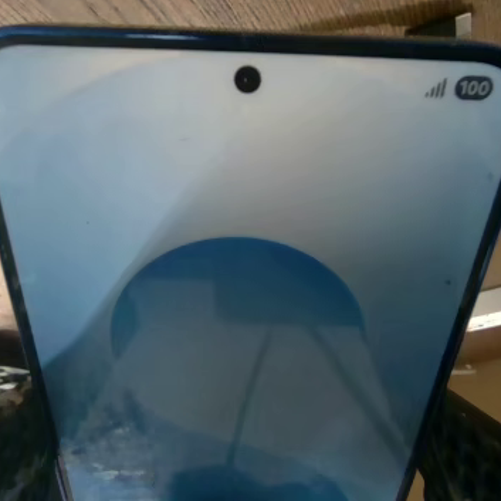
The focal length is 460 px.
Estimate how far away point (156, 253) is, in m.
0.069
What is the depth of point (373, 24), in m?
0.175
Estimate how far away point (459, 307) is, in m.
0.074
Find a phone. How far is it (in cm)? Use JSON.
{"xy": [247, 183], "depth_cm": 6.4}
